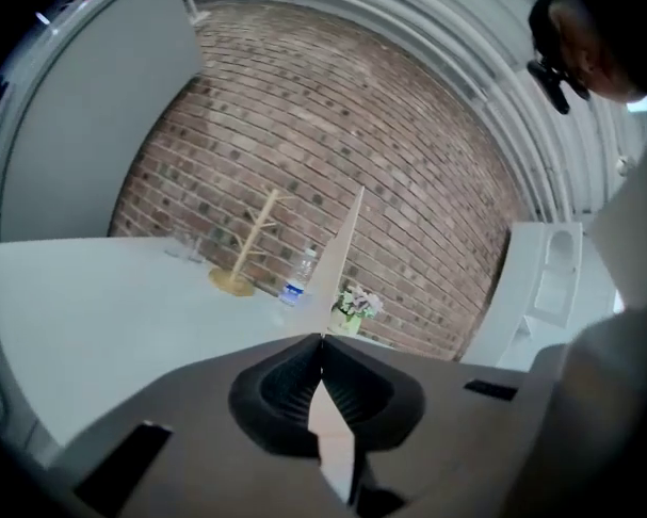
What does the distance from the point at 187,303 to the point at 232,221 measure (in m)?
0.353

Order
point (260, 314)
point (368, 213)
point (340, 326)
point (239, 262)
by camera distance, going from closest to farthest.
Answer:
point (260, 314) → point (239, 262) → point (340, 326) → point (368, 213)

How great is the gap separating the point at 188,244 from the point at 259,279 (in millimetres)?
320

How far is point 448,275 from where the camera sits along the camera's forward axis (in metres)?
0.755

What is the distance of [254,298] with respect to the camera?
0.485 metres

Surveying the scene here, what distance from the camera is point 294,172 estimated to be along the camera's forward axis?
0.557 m

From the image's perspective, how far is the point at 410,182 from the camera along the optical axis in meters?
0.649

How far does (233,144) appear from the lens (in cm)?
49.6

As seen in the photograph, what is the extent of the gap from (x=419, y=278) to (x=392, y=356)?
77.4 centimetres

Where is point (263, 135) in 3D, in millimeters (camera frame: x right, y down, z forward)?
(-230, -480, 513)

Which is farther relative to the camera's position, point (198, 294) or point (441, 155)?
point (441, 155)

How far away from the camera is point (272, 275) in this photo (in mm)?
592

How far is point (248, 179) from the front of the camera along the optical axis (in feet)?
1.738

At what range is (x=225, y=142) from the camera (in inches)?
19.20

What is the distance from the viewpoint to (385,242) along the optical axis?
0.659 metres

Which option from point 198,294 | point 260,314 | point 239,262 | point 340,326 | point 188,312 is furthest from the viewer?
point 340,326

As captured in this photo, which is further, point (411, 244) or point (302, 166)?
point (411, 244)

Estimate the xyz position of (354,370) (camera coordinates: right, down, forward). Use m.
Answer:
(0.017, 0.060, 0.076)

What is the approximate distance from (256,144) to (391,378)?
73.0 centimetres

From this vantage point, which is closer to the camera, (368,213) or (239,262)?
(239,262)

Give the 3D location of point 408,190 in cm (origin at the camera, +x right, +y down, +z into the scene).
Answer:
(38.8, -31.2, 65.2)

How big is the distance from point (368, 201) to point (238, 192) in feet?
1.662

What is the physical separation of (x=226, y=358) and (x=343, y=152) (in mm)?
715
